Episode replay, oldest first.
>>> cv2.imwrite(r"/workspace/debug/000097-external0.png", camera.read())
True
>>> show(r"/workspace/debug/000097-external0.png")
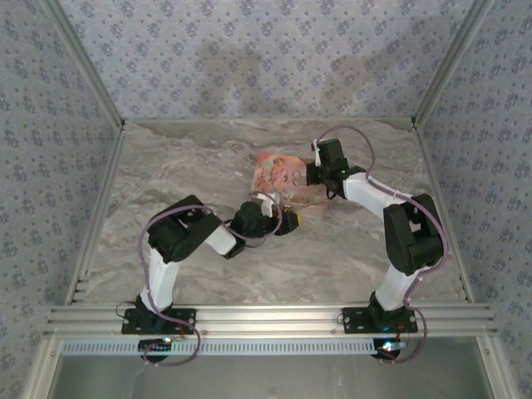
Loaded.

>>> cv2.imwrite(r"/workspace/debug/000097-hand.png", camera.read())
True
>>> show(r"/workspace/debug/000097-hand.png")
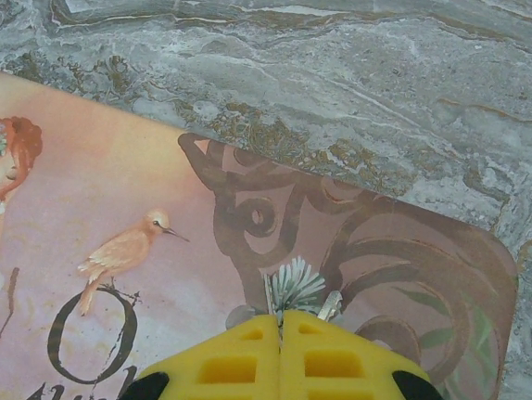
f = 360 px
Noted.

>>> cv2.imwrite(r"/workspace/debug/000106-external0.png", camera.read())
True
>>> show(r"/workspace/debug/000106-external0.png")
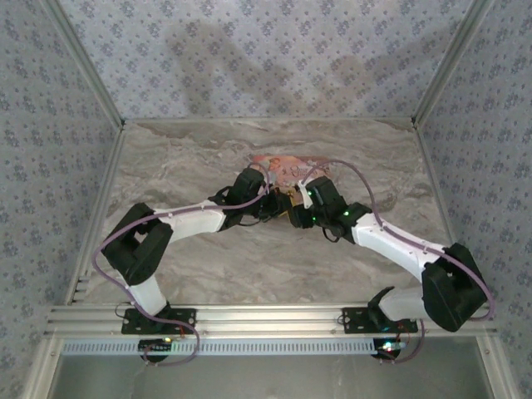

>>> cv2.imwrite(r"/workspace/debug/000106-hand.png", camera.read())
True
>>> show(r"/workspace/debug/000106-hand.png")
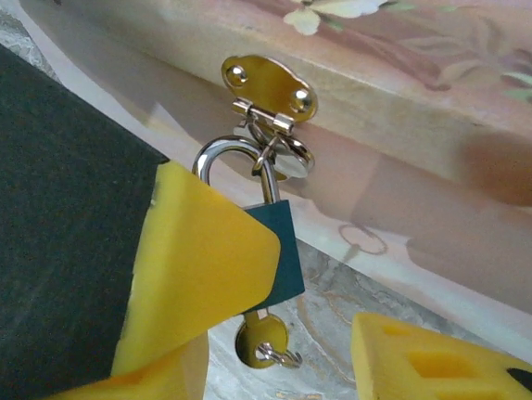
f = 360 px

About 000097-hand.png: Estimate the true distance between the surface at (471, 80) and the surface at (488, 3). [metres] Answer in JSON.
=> {"answer_m": 0.061}
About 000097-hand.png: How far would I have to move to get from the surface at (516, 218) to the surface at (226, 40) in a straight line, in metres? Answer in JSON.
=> {"answer_m": 0.203}
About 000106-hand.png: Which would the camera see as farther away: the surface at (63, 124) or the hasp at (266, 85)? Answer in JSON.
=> {"answer": "hasp at (266, 85)"}
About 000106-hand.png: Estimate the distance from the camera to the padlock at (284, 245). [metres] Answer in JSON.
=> {"answer_m": 0.089}
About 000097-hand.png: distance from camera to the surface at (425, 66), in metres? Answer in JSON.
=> {"answer_m": 0.217}
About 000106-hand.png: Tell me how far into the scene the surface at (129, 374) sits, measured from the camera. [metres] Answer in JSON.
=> {"answer_m": 0.064}
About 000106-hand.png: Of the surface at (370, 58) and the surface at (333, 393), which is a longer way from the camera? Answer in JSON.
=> {"answer": "surface at (333, 393)"}
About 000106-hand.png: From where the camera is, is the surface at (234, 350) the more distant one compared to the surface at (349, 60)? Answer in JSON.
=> {"answer": true}
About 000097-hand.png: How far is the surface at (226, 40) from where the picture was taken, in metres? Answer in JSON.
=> {"answer_m": 0.239}
